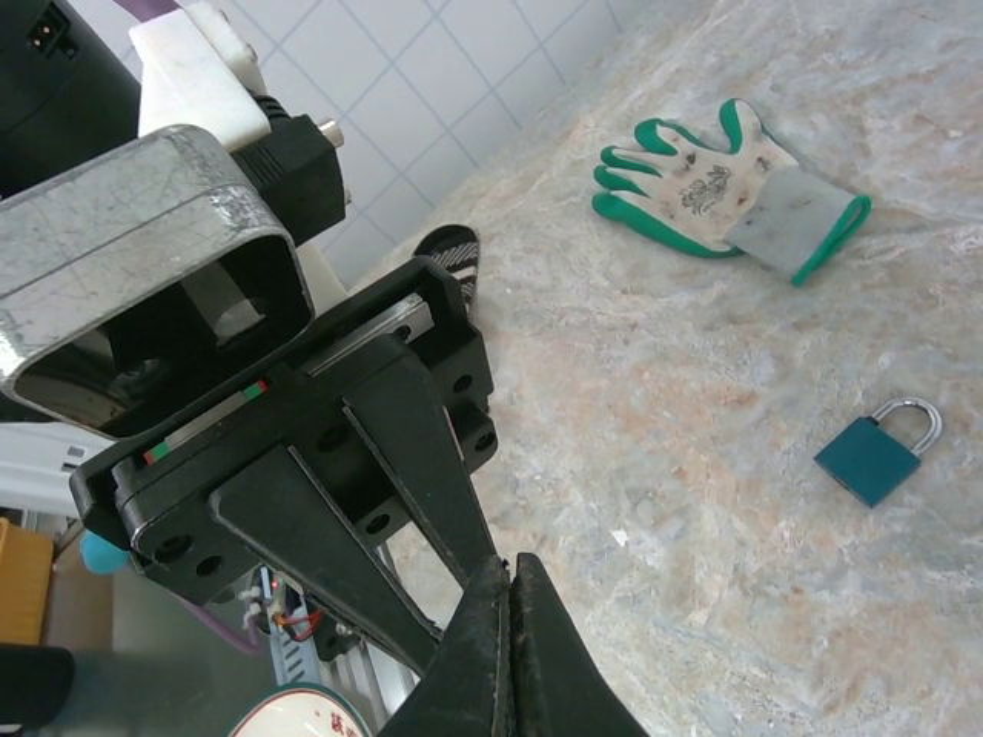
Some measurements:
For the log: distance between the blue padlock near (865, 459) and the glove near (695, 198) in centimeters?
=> 22.9
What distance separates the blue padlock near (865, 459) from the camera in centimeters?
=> 31.7
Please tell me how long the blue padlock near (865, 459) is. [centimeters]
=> 6.5
